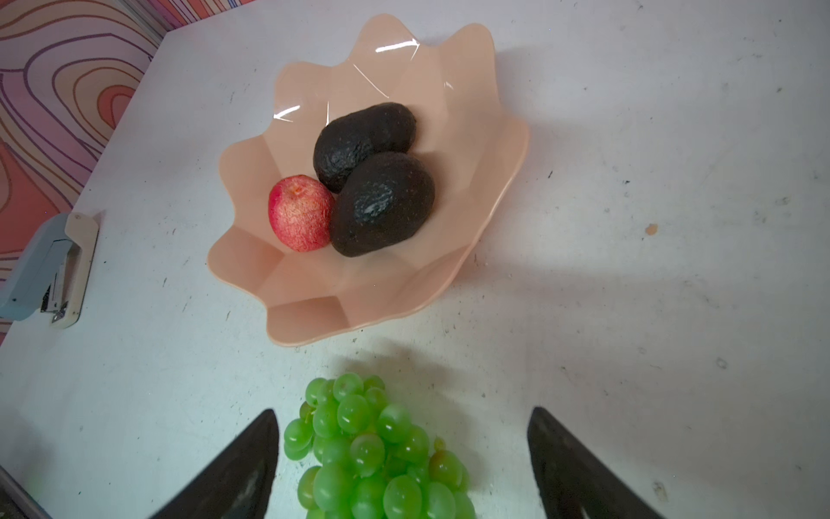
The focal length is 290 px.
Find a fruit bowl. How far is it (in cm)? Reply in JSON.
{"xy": [324, 294], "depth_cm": 22.8}
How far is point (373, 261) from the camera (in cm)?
24.0
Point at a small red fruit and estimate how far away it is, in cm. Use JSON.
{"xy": [301, 200], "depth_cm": 22.6}
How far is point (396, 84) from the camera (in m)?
0.27
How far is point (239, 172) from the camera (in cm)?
26.8
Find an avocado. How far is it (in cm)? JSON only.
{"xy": [378, 128], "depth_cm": 23.1}
